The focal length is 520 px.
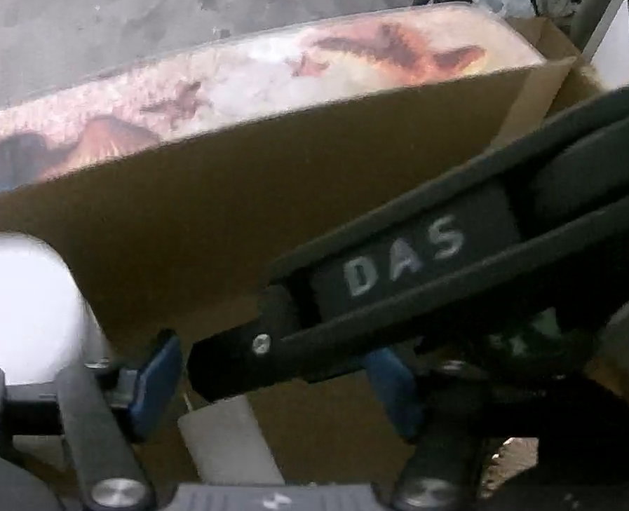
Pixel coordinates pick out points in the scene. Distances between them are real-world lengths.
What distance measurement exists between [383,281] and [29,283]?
0.098 m

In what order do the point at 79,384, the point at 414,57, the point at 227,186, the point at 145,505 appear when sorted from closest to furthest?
the point at 145,505
the point at 79,384
the point at 227,186
the point at 414,57

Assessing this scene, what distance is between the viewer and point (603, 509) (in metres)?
0.056

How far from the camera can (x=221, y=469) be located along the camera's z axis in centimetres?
17.7

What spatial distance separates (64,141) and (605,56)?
1345 mm

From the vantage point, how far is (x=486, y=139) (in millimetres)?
261

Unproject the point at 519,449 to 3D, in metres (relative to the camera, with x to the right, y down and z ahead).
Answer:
(0.089, 0.084, 0.203)

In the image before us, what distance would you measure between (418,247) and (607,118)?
36mm

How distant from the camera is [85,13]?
1.167 meters

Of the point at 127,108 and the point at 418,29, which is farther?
the point at 418,29

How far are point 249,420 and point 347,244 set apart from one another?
0.401ft

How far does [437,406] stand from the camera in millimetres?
90

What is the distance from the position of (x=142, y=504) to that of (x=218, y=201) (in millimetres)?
146

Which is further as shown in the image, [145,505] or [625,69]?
[625,69]

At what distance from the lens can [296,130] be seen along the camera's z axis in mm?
187

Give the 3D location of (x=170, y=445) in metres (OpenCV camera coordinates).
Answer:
(-0.062, 0.085, 0.217)

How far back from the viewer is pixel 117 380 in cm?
10.9

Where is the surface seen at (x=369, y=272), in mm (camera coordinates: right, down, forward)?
(9, 3, 89)

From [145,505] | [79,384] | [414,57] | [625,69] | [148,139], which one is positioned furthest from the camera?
[625,69]

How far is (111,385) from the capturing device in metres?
0.108

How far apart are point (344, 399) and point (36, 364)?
0.158 meters

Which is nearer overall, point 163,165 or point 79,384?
point 79,384

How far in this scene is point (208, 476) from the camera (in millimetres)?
177
